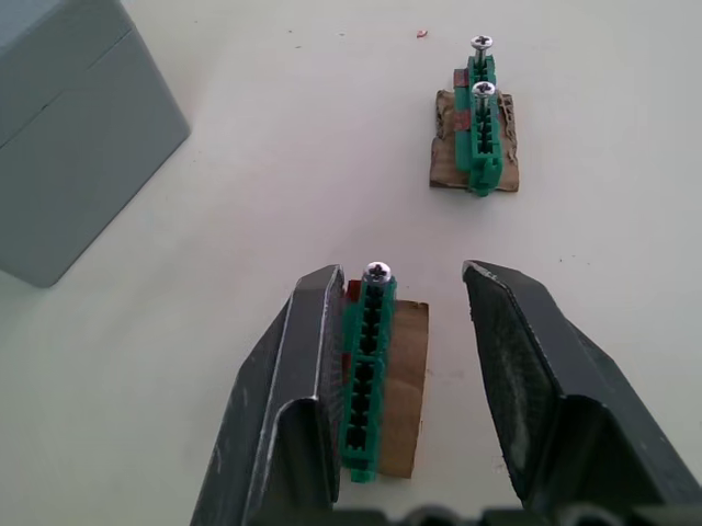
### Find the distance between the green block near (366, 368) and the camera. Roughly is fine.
From the viewpoint of this photo, the green block near (366, 368) is 0.10 metres away.

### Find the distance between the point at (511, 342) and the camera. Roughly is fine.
From the viewpoint of this photo, the point at (511, 342) is 0.07 metres away.

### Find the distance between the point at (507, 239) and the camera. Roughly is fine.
From the viewpoint of this photo, the point at (507, 239) is 0.13 metres away.

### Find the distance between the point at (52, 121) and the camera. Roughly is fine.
From the viewpoint of this photo, the point at (52, 121) is 0.11 metres away.

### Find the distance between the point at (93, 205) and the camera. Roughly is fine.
From the viewpoint of this photo, the point at (93, 205) is 0.14 metres away.

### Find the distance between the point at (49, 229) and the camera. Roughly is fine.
From the viewpoint of this photo, the point at (49, 229) is 0.13 metres away.

